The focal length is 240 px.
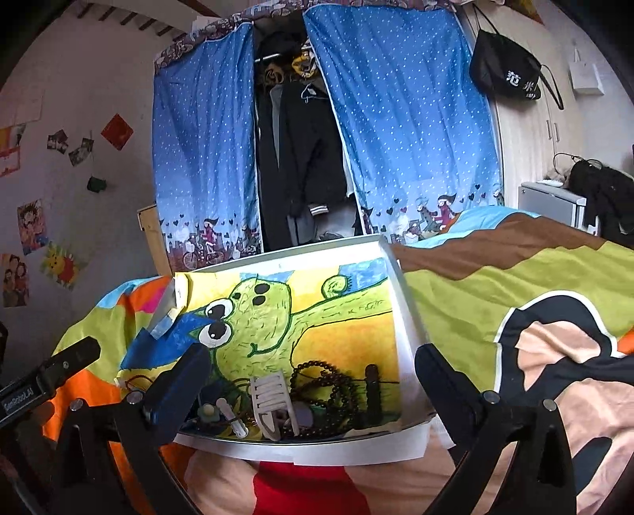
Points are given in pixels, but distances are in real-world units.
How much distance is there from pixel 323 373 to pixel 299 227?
91.7cm

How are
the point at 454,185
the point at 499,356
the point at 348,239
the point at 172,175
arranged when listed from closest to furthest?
the point at 499,356
the point at 348,239
the point at 454,185
the point at 172,175

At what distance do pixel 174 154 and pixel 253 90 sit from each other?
51.2 centimetres

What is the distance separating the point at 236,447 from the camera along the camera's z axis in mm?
186

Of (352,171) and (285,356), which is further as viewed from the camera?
(352,171)

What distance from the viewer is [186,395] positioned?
0.078 metres

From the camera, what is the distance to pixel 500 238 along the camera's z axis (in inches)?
13.61

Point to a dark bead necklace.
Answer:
(329, 388)

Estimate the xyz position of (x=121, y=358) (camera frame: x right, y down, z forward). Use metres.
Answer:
(-0.342, 0.147, 0.317)

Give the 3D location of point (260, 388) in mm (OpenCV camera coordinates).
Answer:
(-42, 91, 179)

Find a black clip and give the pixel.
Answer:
(371, 386)

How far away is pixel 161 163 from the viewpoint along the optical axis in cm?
97.1

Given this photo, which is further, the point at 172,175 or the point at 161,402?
the point at 172,175

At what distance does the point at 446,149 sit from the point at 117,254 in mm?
2463

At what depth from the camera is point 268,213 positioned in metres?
1.016

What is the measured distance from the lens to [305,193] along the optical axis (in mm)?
986

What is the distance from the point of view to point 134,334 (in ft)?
1.252

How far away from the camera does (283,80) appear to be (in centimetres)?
81.0

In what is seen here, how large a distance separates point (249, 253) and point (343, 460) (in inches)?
38.35
